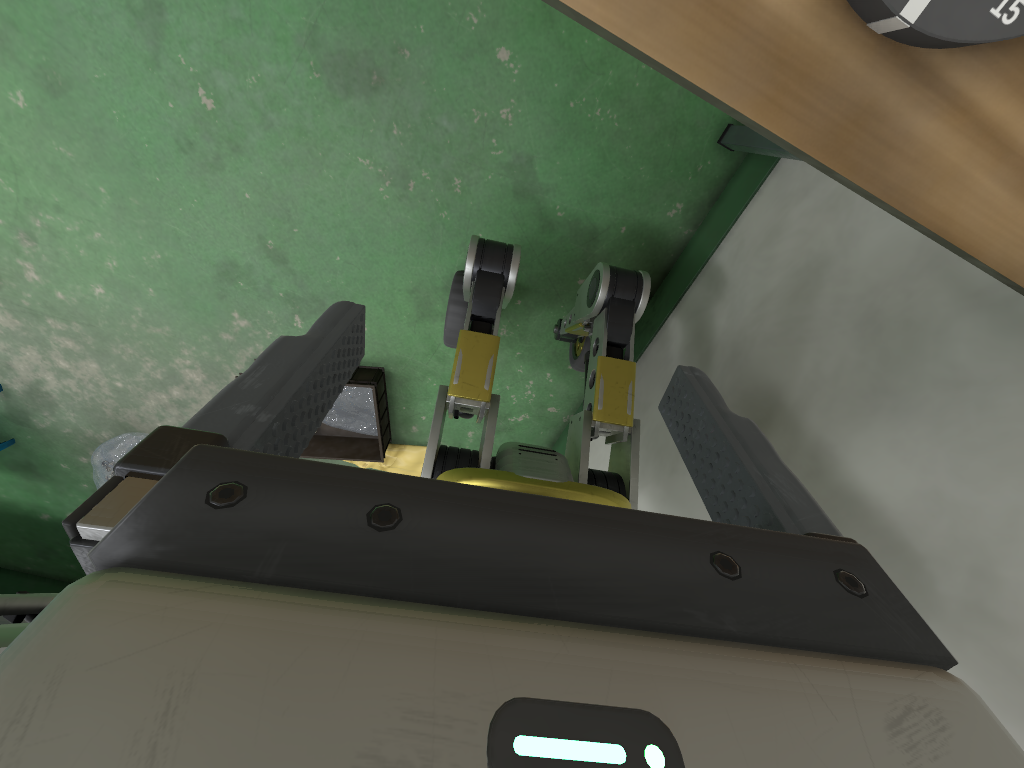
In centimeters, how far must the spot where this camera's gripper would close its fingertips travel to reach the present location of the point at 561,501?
9.0

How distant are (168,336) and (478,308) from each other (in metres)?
1.177

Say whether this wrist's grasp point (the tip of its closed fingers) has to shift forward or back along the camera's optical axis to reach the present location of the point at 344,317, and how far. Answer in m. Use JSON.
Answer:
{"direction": "back", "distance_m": 0.022}

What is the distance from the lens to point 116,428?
1511 mm

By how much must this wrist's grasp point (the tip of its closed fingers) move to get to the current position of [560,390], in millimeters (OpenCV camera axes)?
(158, 31, 1253)

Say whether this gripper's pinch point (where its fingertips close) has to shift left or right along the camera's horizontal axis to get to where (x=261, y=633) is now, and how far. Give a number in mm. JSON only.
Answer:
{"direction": "left", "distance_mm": 29}

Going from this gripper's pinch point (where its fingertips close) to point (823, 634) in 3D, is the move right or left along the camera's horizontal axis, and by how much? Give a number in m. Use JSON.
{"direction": "right", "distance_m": 0.038}

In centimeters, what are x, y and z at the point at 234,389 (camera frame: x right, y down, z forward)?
(-6.1, 0.1, 9.2)

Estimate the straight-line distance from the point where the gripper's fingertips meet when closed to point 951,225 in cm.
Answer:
37.0

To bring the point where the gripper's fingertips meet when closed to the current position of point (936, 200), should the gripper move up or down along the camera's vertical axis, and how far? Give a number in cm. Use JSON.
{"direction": "up", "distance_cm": 12.2}

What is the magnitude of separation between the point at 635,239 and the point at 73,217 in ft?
4.937

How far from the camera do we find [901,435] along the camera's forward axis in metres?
0.504

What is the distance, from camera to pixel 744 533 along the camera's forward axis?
69mm

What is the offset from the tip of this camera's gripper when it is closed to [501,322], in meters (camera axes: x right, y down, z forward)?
(-0.035, -0.177, 1.123)

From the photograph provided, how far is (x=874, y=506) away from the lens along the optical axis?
1.650ft

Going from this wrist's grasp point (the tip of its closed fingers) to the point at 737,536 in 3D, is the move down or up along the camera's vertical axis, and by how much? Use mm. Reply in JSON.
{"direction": "down", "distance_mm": 34}

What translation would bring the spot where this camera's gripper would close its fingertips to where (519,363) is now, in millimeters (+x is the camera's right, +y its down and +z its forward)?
(21, -57, 1199)

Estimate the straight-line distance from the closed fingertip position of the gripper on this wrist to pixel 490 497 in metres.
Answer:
0.092

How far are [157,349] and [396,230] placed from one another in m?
0.891

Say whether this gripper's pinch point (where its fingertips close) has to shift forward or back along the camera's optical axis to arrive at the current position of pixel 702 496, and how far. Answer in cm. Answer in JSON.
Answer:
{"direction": "back", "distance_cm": 3.0}
